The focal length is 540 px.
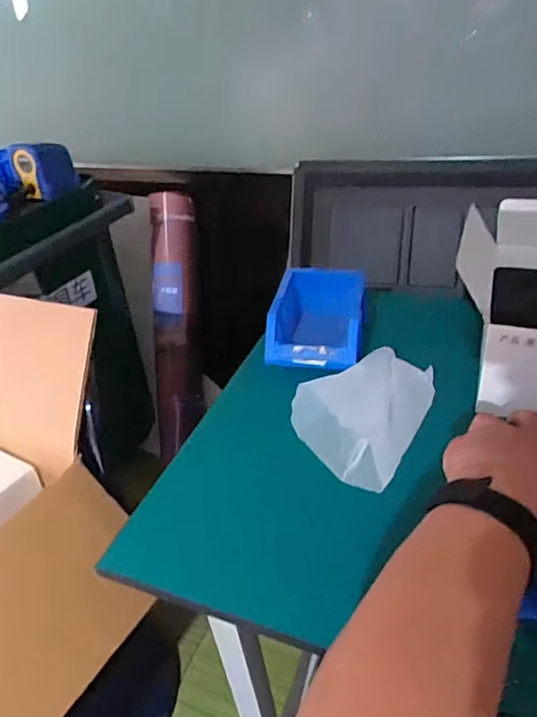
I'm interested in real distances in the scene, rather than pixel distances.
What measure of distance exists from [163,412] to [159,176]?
884 millimetres

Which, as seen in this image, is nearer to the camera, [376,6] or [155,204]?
[155,204]

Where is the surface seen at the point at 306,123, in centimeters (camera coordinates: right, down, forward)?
(14.6, -91.5, 211.1)

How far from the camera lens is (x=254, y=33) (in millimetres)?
2098

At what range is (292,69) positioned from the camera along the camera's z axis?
6.983 ft

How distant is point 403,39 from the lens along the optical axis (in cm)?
170.5

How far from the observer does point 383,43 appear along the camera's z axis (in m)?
1.731

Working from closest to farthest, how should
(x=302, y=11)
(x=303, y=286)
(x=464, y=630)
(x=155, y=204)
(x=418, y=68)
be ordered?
(x=464, y=630), (x=303, y=286), (x=155, y=204), (x=418, y=68), (x=302, y=11)

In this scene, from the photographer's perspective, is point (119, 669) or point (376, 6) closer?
point (119, 669)

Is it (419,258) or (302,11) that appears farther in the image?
(302,11)

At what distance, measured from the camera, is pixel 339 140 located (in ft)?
6.409

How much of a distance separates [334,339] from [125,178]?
1429 mm

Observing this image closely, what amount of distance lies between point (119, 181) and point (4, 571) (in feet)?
5.099

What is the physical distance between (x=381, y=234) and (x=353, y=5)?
136.4 cm

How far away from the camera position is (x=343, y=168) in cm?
108.4

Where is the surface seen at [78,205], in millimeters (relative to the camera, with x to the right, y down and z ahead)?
(-387, -310, 1101)

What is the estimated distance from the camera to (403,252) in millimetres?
1031

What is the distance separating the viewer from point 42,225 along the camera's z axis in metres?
1.030

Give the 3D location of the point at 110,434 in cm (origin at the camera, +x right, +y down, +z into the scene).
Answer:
(-38.6, 18.5, 132.4)

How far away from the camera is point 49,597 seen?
1.998 ft

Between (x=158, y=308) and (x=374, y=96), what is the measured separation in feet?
3.578

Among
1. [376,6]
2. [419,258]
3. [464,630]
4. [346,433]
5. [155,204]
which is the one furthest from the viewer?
[376,6]

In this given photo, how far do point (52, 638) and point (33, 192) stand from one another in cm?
83.1
